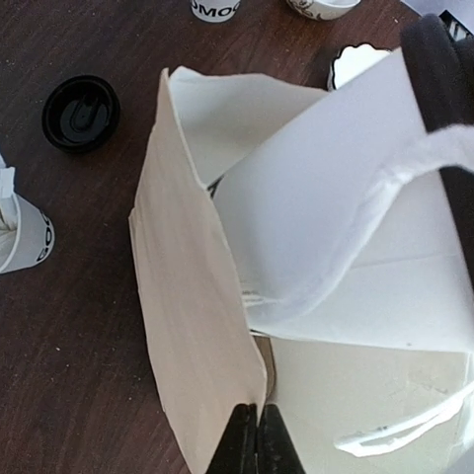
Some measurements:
In end-effector coordinates, the vertical delta from the gripper's pointing axis to the lidless white cup at x=209, y=14 is 8 inches up.
From the fingertips, the distance to the black lid at x=82, y=109 comes to 14 inches.
In the photo, the lidless white cup at x=209, y=14 is found to the left of the gripper.
